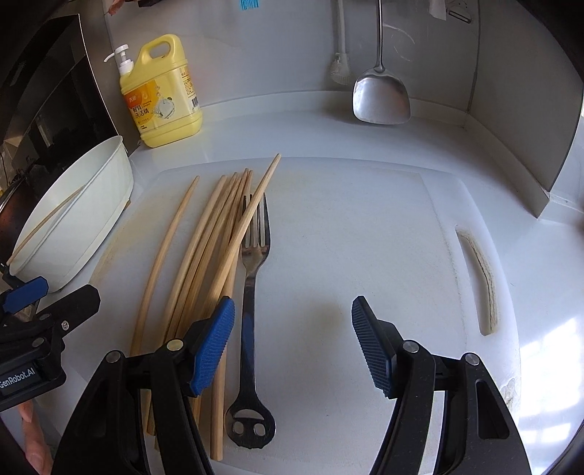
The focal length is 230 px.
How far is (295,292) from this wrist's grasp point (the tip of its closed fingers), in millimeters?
14

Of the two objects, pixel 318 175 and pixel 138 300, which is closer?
pixel 138 300

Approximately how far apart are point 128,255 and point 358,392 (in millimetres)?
219

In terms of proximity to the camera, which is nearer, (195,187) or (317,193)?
(317,193)

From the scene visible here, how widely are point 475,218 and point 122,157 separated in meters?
0.418

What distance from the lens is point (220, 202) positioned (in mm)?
189

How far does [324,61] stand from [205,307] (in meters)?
0.410

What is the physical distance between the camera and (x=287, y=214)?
18.0 cm

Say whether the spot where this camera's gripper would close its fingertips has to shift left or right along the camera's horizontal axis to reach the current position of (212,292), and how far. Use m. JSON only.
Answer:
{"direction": "left", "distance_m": 0.051}

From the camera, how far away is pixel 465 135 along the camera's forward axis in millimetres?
291

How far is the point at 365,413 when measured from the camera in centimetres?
9.1

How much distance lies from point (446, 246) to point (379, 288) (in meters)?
0.072

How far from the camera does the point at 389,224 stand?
0.164 m

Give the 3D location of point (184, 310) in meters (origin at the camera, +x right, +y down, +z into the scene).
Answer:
(-0.071, 0.040, 0.132)

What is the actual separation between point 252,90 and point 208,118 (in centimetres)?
10.6

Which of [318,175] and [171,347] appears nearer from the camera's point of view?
[171,347]

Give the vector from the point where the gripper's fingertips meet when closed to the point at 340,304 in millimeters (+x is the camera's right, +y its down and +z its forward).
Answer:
(27, -3, 2)

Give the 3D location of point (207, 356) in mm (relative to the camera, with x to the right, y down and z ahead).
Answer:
(-33, 42, 76)

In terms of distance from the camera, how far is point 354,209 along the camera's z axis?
0.579ft

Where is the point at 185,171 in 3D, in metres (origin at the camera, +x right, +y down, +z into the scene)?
(-0.134, -0.098, 0.247)

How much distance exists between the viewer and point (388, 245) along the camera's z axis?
15.3 cm

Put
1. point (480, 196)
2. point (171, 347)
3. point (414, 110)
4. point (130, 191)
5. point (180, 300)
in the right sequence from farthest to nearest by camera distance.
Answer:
point (414, 110) > point (130, 191) > point (480, 196) > point (180, 300) > point (171, 347)

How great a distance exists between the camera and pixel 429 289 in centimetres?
12.9

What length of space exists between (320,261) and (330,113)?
0.314 meters

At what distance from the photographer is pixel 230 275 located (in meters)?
0.146

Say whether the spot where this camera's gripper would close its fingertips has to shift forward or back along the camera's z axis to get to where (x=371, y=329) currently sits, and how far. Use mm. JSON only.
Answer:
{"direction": "back", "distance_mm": 43}

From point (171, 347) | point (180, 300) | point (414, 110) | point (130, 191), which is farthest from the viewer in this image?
point (414, 110)
